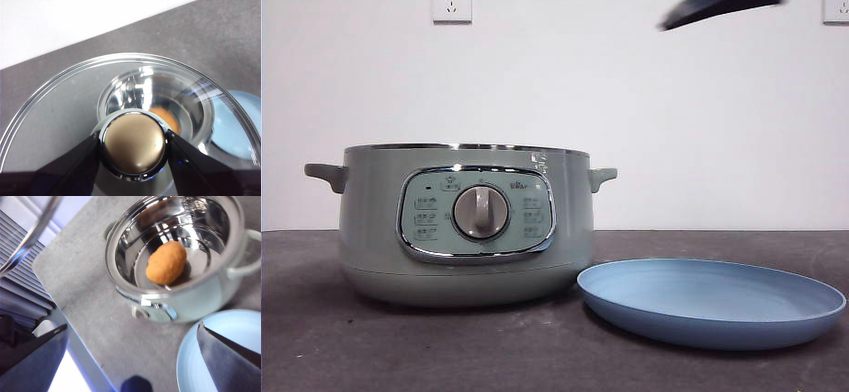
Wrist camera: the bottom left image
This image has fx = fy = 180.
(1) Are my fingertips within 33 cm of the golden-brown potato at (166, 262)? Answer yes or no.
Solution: yes
